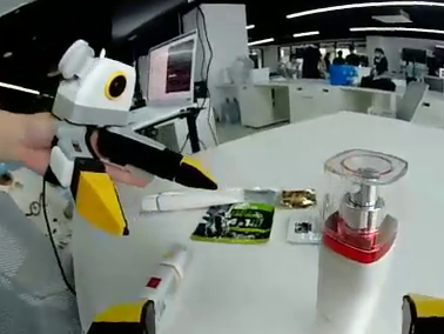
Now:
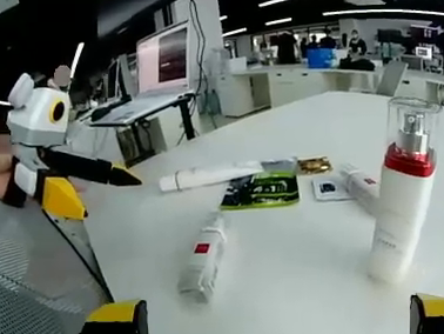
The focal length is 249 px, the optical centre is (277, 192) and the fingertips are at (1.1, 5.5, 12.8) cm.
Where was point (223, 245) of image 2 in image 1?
[178, 281]
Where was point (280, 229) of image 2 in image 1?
[241, 272]
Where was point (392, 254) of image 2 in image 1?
[332, 328]
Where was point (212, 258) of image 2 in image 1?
[161, 294]
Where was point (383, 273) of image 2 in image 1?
out of view
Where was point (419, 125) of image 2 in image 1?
[370, 197]
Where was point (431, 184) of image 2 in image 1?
[382, 263]
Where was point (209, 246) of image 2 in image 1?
[160, 281]
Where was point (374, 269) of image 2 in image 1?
out of view
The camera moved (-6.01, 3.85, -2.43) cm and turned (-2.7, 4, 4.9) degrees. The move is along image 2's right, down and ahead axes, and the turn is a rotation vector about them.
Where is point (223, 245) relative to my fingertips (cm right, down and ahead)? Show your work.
Same point in image 1: (178, 281)
Lens distortion: too large to triangulate
Depth by eye ≈ 28.5 cm
Right of the camera ≈ -6.4 cm
Down from the camera ≈ 6.2 cm
From the fingertips = (right, down, depth) − fingertips = (-6.4, 6.2, 28.5) − (1.1, 5.5, 12.8) = (-7.5, 0.7, 15.7) cm
Between the fingers? no
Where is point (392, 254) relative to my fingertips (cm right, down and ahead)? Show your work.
Same point in image 1: (332, 328)
Lens distortion: too large to triangulate
Depth by eye ≈ 19.3 cm
Right of the camera ≈ 9.9 cm
Down from the camera ≈ 5.3 cm
From the fingertips = (right, down, depth) − fingertips = (9.9, 5.3, 19.3) − (1.1, 5.5, 12.8) = (8.8, -0.2, 6.5) cm
Between the fingers? no
